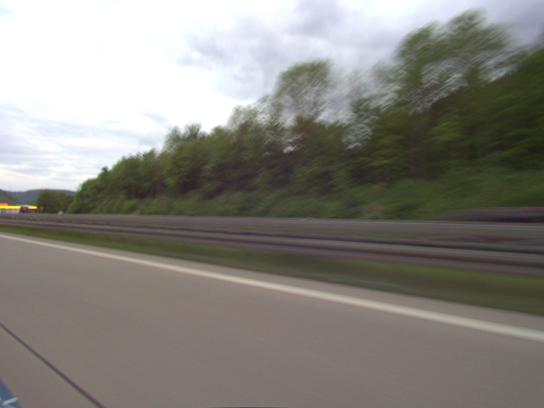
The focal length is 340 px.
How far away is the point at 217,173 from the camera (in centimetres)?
5368

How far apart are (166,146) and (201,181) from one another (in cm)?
1132

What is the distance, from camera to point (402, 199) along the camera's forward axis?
33190mm

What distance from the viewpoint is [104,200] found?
247 feet

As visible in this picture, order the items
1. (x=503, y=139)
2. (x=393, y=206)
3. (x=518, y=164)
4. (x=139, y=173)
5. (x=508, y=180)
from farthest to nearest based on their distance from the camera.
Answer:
(x=139, y=173)
(x=503, y=139)
(x=518, y=164)
(x=393, y=206)
(x=508, y=180)

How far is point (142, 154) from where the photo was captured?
7632cm

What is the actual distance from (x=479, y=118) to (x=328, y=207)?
16122 millimetres

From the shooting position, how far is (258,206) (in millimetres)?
44100

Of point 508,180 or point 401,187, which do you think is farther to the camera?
point 401,187

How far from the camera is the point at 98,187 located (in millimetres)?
77274

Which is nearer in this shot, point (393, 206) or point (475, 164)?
point (393, 206)

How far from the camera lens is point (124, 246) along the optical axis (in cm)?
1201

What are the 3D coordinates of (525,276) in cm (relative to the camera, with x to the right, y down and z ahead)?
(413, 114, 582)

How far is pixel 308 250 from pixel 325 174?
37.7 m

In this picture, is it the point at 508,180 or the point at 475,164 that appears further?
the point at 475,164

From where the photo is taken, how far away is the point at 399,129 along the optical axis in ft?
134

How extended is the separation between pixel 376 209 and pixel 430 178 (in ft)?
37.3

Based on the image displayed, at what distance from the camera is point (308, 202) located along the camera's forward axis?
4096cm

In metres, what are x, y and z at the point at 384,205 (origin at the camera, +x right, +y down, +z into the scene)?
(10.70, 0.12, 33.16)

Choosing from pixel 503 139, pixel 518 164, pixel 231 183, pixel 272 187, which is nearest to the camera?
pixel 518 164

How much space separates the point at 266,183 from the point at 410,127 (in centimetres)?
1908

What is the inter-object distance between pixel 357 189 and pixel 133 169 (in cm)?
5670

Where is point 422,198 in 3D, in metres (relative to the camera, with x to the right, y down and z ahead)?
(14.71, -0.53, 34.25)
